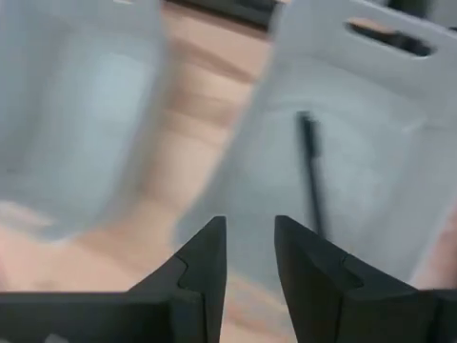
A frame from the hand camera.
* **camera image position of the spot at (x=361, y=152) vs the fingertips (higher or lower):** higher
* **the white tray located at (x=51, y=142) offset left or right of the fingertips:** left: 18 cm
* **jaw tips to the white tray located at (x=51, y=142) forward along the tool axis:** 21 cm
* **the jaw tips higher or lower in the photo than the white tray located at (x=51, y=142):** lower
